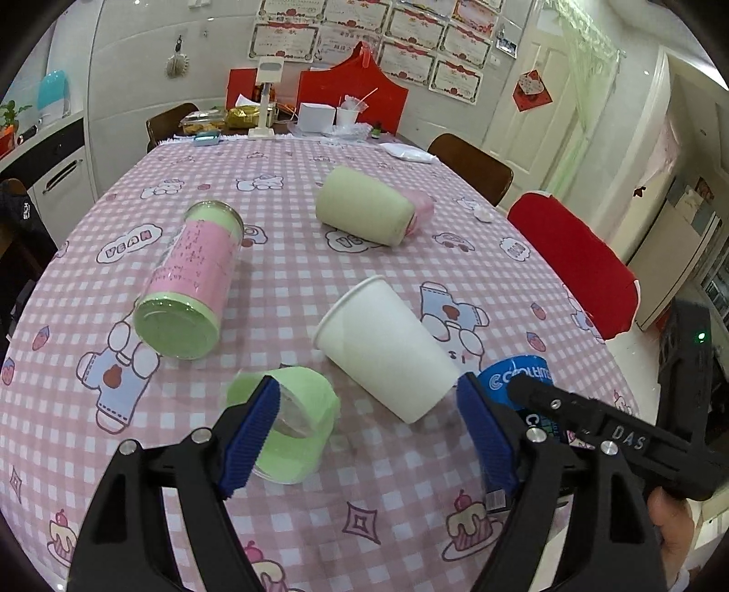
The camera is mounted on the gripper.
Input: Which of these two is further from the camera: the spot at pixel (286, 288), the spot at pixel (365, 222)? Return JSON.
Output: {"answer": "spot at pixel (365, 222)"}
Input: Tell me how much more distant the spot at pixel (297, 77) is than the spot at pixel (283, 201). Answer in metres. Return JSON.
Output: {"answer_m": 0.481}
Input: What is the distance between the spot at pixel (476, 482) and the spot at pixel (156, 317), measured point to point in metres? Return JSON.
Output: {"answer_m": 0.252}
Input: the depth at the spot at pixel (476, 482) in metres? Return JSON.
Output: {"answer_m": 0.167}
Input: Using depth, how far is the spot at pixel (286, 288) from the spot at pixel (297, 77) in metres? Return JSON.
Output: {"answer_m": 1.121}
Input: Which one is less deep in the scene, the spot at pixel (156, 317) or the spot at pixel (231, 457)? Return JSON.
Output: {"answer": "spot at pixel (231, 457)"}
